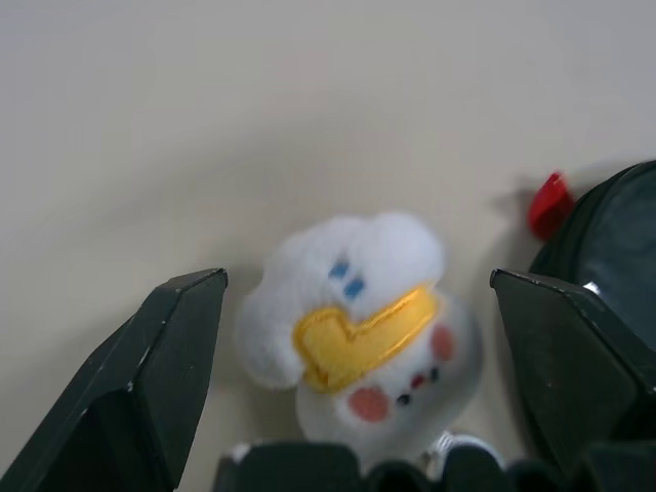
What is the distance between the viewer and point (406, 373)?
0.315 ft

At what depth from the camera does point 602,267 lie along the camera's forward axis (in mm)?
127

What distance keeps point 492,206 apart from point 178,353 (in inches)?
4.91

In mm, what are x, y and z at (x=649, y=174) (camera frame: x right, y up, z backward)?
(117, 27, -145)

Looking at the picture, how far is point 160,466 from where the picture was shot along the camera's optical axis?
64mm

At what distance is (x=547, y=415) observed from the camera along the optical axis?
7.6 cm

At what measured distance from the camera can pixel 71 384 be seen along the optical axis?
0.197 ft

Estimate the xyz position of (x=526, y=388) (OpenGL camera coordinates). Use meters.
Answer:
(0.042, -0.030, -0.086)

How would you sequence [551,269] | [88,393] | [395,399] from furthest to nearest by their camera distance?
[551,269] > [395,399] > [88,393]

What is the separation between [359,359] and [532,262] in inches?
3.24

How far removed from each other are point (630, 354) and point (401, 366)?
0.046 meters

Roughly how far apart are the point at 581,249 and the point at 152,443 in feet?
0.428

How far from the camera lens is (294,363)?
0.099m

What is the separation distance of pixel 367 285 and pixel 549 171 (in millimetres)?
110

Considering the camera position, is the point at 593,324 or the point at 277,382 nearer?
the point at 593,324

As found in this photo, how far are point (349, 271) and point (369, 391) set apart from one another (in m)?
0.029

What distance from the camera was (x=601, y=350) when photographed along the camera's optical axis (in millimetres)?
65

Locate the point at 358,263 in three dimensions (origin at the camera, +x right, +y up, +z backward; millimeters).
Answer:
(8, -4, -102)

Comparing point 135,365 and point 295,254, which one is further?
point 295,254

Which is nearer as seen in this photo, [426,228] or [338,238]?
[338,238]

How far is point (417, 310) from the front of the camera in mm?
100

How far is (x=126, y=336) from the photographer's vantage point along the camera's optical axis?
0.066 meters

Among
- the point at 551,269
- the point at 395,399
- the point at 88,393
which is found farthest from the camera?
the point at 551,269
